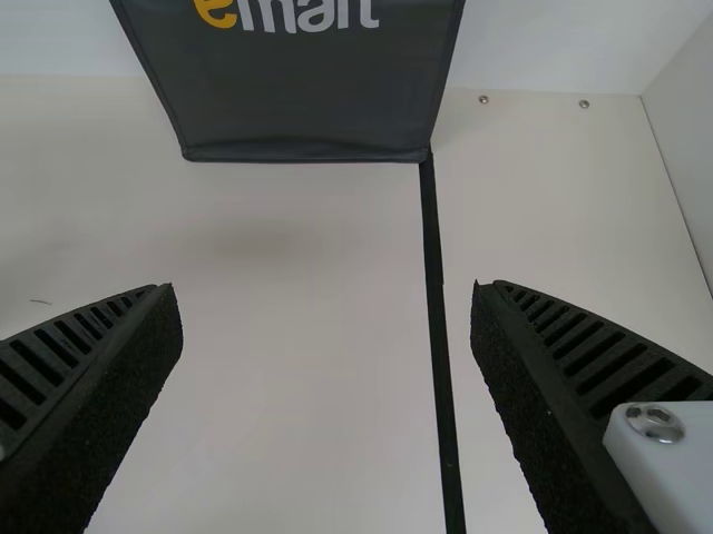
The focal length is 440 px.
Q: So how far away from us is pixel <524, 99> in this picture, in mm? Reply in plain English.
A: Pixel <524, 99> is at a depth of 594 mm.
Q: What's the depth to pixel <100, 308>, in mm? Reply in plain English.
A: Relative to the camera, pixel <100, 308> sits at a depth of 97 mm.
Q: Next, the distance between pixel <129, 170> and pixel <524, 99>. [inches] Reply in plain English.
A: Pixel <129, 170> and pixel <524, 99> sit about 20.4 in from each other.
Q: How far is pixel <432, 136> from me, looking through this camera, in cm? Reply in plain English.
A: The distance between the lens and pixel <432, 136> is 55.9 cm.
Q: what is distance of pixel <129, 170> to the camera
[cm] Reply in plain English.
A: Pixel <129, 170> appears at a camera distance of 51.6 cm.
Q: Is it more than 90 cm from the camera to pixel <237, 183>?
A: no
